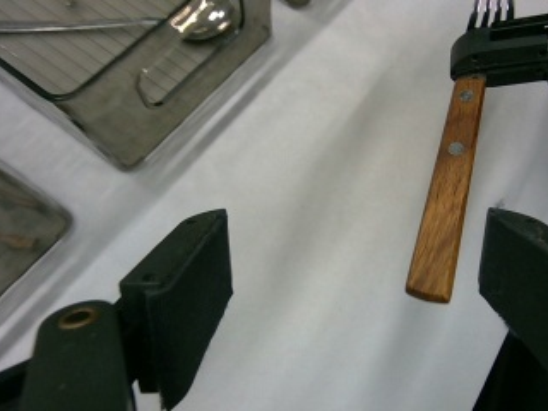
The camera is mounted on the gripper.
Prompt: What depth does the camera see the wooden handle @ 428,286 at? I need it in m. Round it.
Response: 0.13 meters

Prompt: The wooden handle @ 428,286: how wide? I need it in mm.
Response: 14 millimeters

